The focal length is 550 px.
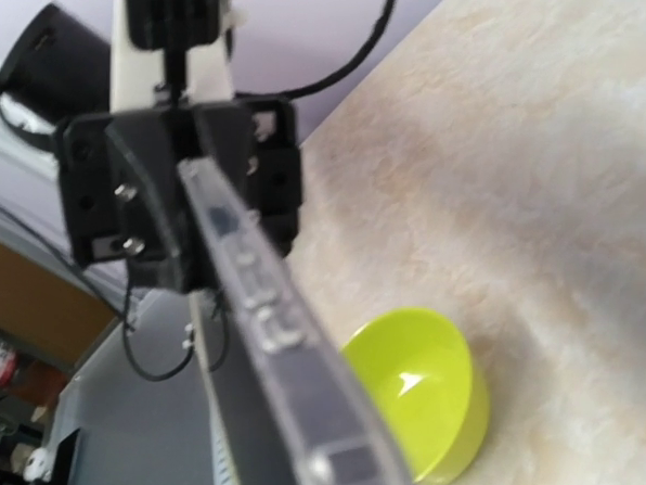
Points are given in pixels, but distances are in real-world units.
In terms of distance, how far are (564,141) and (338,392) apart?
36.5 cm

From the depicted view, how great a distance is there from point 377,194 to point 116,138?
0.34 meters

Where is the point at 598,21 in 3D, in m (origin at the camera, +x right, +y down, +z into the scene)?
(0.223, -0.178, 0.403)

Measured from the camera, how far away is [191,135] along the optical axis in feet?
0.67

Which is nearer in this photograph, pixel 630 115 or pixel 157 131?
pixel 157 131

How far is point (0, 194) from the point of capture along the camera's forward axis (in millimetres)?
690

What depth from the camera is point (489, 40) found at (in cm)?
50.4

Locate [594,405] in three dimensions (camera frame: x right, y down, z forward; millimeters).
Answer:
(138, 82, 259)

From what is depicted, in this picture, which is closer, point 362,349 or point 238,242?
point 238,242

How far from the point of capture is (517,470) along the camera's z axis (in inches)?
10.64

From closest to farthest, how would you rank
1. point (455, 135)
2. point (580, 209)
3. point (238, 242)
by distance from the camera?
point (238, 242) → point (580, 209) → point (455, 135)

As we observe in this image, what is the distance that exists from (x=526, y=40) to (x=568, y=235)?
8.78 inches

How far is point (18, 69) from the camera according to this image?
0.794 feet

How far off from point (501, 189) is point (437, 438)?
184 mm

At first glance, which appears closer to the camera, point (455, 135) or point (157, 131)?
point (157, 131)

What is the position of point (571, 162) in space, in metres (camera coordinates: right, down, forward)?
(0.168, -0.054, 0.354)

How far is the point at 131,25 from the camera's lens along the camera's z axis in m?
0.18

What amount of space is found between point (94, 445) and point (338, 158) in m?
0.48

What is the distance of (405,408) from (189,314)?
1.282ft

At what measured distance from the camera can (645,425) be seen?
0.767ft

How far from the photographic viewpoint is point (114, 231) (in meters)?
0.22

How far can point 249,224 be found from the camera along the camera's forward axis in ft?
0.35

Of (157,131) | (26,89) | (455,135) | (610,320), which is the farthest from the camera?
(455,135)
